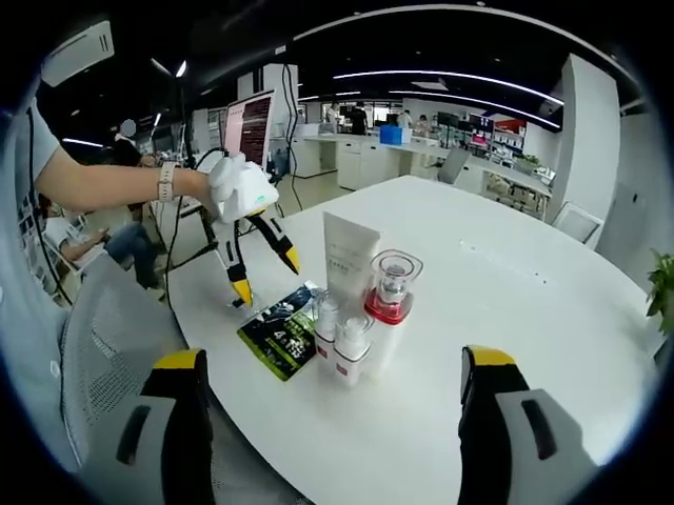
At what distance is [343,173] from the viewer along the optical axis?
3050mm

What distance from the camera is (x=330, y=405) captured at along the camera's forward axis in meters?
0.209

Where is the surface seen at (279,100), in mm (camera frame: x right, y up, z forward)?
(-995, 2751, 3259)

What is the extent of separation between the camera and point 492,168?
71.61 inches

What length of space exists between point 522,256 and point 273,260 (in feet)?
2.122

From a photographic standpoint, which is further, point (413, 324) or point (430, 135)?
point (430, 135)

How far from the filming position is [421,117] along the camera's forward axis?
14.675 ft

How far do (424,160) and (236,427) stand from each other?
3553mm

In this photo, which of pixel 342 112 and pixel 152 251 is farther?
pixel 342 112

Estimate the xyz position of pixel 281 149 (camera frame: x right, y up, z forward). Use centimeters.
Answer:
(-90.7, 175.6, 346.1)

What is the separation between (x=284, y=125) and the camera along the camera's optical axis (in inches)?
134.46

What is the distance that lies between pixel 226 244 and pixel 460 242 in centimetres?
52.6

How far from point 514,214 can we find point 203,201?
3.462 ft

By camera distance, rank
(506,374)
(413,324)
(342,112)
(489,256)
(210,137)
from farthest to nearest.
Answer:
(342,112) > (210,137) > (489,256) > (413,324) > (506,374)

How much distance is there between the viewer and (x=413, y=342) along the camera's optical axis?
0.919 feet

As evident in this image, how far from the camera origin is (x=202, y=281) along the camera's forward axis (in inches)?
15.35

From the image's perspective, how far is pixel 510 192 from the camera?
113.60 inches

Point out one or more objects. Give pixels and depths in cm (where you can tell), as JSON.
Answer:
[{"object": "packet", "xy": [282, 331], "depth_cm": 29.5}, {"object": "chair", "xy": [106, 337]}, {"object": "tube", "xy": [349, 253], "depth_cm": 18.8}, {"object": "red-banded bottle", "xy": [392, 290], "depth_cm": 16.9}]
